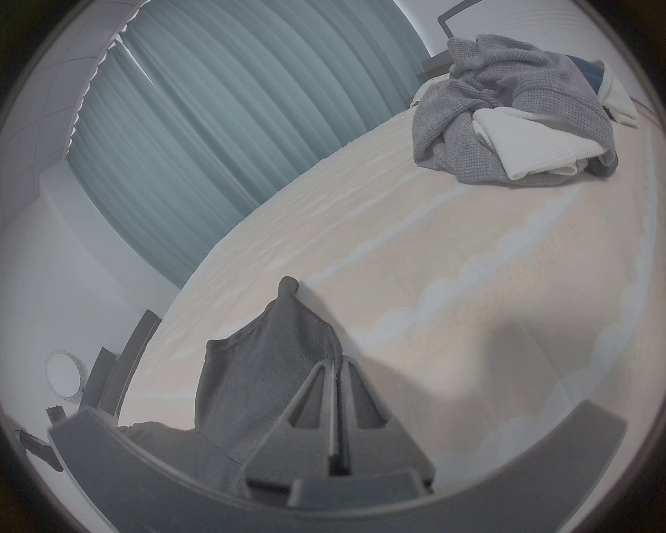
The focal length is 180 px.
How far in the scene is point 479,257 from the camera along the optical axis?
0.287ft

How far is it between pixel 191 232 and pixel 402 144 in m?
1.867

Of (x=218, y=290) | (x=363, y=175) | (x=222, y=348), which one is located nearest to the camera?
(x=222, y=348)

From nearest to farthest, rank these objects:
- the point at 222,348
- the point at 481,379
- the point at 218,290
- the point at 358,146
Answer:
the point at 481,379, the point at 222,348, the point at 218,290, the point at 358,146

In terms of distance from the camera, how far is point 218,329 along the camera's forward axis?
0.217 m

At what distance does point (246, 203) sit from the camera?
1.306m

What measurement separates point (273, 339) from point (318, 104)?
4.443 feet

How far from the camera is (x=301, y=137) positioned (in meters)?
1.043

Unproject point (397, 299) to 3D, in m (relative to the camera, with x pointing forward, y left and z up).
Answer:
(0.104, -0.039, -0.020)

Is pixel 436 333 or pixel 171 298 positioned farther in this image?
pixel 171 298

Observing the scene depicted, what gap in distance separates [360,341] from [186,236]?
2.019m

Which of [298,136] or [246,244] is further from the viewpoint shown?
[298,136]

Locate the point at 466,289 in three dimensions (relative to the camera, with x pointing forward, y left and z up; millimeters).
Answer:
(82, -72, -12)

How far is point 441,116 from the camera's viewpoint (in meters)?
0.141

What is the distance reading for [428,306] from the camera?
89 mm

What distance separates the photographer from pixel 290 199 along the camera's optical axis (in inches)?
20.99

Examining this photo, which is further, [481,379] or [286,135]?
[286,135]

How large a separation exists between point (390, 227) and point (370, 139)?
1.944 feet

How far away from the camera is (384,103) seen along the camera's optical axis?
918 millimetres

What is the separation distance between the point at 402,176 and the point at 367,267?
5.95 inches

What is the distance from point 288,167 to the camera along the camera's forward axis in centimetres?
116.3

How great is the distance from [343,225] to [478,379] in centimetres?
18.7

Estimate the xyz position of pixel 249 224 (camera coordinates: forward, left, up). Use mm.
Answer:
(724, 355, 179)
